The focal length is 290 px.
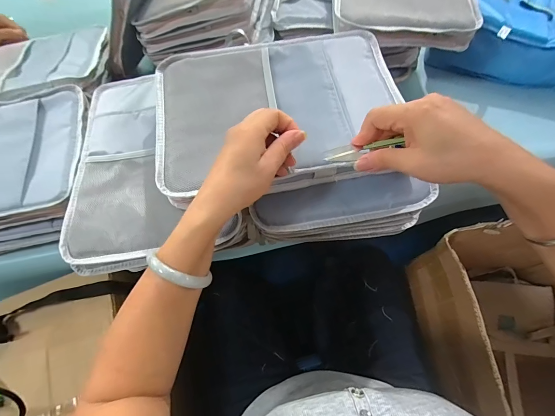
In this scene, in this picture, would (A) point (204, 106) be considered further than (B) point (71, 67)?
No

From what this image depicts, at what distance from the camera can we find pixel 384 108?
10.28 inches

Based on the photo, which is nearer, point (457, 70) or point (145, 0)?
point (145, 0)

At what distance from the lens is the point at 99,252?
344 mm

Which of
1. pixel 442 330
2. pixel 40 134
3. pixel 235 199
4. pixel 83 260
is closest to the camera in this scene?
pixel 235 199

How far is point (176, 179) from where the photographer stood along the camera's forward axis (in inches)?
13.27

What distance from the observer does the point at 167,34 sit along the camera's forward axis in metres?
0.512

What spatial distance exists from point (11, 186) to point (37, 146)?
0.235 feet

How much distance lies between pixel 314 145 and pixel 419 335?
1.433ft

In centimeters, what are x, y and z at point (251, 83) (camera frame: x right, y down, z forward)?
(-3.4, -16.6, 38.2)

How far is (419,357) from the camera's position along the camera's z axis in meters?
0.524

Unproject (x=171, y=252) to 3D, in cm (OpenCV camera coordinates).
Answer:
(-9.8, 4.1, 26.5)

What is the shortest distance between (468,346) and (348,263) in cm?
26.2

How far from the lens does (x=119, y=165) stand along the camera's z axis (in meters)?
0.404

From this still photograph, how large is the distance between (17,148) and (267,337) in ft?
1.856

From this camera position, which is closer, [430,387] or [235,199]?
[235,199]

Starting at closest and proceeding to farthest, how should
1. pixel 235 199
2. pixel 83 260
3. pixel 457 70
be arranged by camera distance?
pixel 235 199 → pixel 83 260 → pixel 457 70

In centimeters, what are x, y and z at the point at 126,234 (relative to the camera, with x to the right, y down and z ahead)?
(-18.8, 3.3, 35.6)

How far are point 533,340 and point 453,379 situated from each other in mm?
392

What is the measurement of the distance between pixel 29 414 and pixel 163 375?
0.310 meters

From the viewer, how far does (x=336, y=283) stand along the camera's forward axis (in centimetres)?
66.5

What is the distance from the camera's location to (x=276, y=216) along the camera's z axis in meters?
0.344

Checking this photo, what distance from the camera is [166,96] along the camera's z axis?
1.260ft
